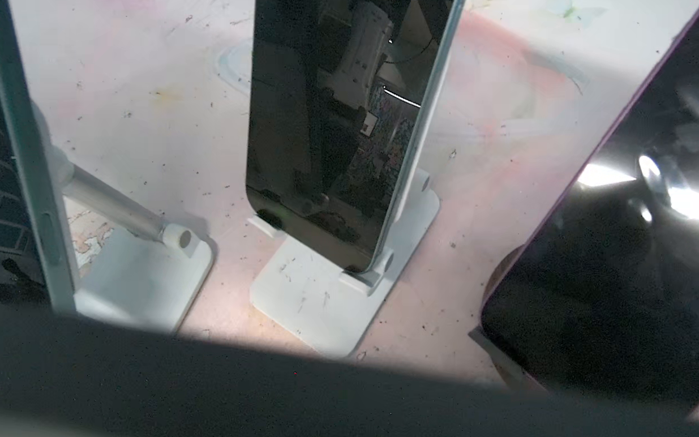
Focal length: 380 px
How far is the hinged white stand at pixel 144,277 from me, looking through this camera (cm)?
about 21.4cm
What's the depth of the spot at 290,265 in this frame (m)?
about 0.218m
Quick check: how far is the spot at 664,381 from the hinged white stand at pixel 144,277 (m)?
about 0.240m
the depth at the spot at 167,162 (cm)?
about 26.7cm
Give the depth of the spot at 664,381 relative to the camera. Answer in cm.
about 12.3cm
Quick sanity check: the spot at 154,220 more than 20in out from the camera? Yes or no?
no
